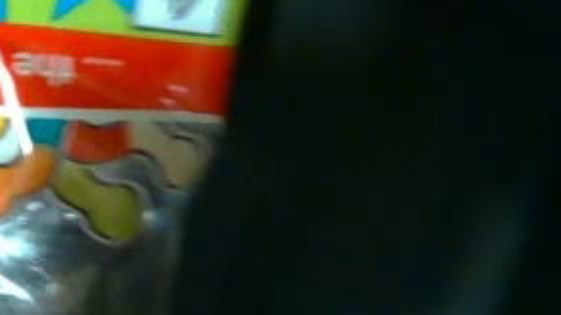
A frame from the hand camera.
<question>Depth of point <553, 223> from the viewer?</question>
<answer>10.7 cm</answer>
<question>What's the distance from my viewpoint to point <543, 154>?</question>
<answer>10.4 cm</answer>
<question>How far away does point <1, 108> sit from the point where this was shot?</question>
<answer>6.8 cm</answer>
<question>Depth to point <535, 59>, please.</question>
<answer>10.0 cm</answer>
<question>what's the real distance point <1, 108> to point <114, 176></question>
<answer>1.5 cm</answer>
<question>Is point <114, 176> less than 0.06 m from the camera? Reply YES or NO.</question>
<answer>NO</answer>
